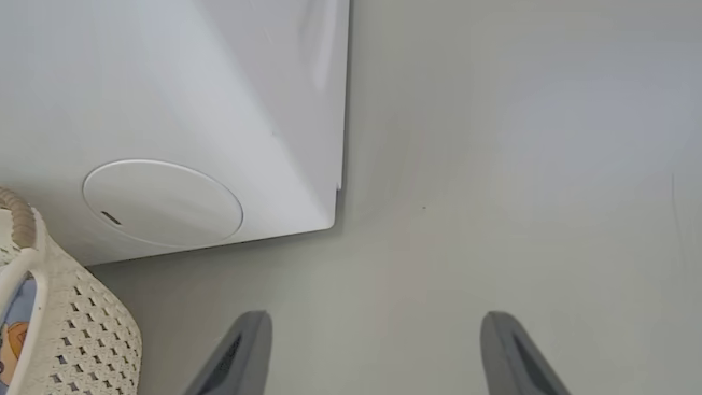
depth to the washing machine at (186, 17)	9.2 inches.
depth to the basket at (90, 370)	12.6 inches.
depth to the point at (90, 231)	15.0 inches.
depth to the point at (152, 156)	12.2 inches.
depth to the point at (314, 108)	14.3 inches.
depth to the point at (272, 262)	15.6 inches.
